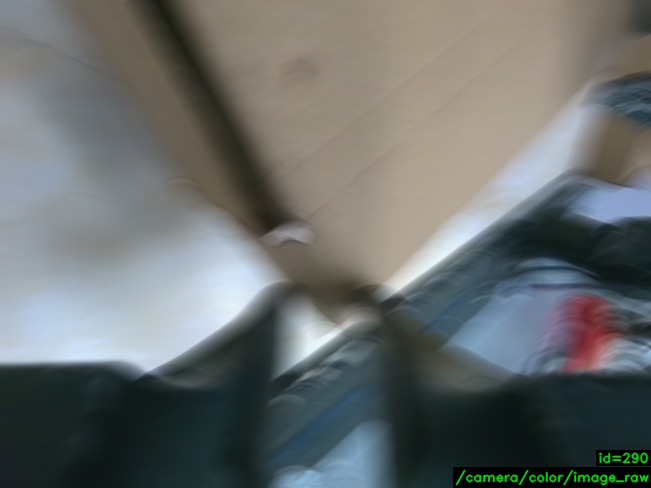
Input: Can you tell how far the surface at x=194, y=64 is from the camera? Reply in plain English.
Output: Relative to the camera, the surface at x=194, y=64 sits at a depth of 3.3 in.
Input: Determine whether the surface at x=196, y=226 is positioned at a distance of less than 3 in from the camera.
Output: no
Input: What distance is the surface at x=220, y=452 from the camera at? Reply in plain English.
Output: From where the picture was taken, the surface at x=220, y=452 is about 2.4 in away.
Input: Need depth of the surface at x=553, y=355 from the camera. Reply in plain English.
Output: The distance from the camera to the surface at x=553, y=355 is 37.9 in.
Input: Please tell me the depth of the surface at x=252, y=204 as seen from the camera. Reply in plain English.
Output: The camera depth at the surface at x=252, y=204 is 4.5 in.
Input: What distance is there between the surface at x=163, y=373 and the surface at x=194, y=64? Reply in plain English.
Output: The surface at x=163, y=373 and the surface at x=194, y=64 sit about 2.5 in from each other.
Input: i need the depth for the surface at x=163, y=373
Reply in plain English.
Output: The range from the camera to the surface at x=163, y=373 is 2.8 in.
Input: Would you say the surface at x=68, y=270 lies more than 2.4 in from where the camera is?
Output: yes
